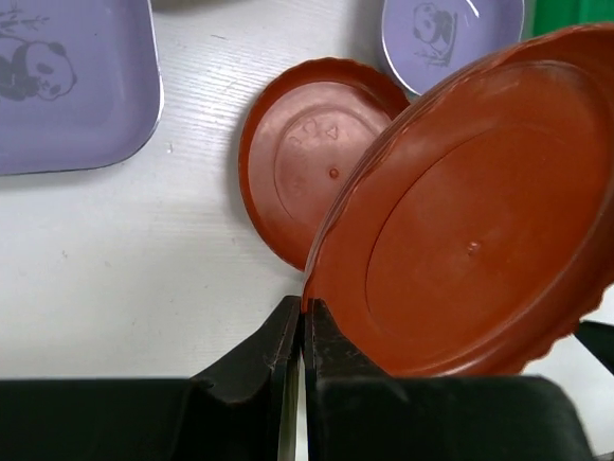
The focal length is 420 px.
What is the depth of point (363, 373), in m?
0.081
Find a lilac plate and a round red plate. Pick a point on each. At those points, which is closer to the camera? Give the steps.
Lilac plate: at (70, 85), depth ≈ 26.0 cm
Round red plate: at (312, 122), depth ≈ 33.3 cm
Comparison: 26.0 < 33.3
Closer to the camera: lilac plate
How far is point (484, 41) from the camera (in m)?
0.391
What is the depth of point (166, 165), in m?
0.291
